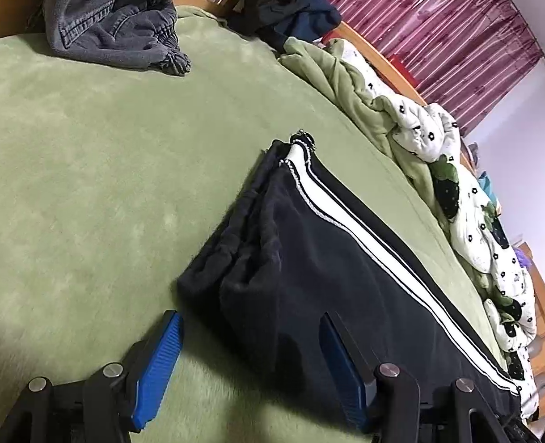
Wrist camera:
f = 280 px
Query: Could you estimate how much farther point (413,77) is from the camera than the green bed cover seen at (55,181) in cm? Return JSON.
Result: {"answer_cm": 186.4}
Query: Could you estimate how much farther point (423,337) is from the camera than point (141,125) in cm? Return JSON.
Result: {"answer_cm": 7.1}
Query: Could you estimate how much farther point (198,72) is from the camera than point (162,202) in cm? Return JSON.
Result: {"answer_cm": 15.7}
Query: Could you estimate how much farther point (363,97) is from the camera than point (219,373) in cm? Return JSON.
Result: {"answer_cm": 62.1}
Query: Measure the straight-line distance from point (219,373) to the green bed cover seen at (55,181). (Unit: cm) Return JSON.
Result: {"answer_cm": 11.0}
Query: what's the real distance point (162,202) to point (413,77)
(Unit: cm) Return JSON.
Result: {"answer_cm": 258.4}
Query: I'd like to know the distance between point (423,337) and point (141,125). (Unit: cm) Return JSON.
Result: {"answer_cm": 30.7}
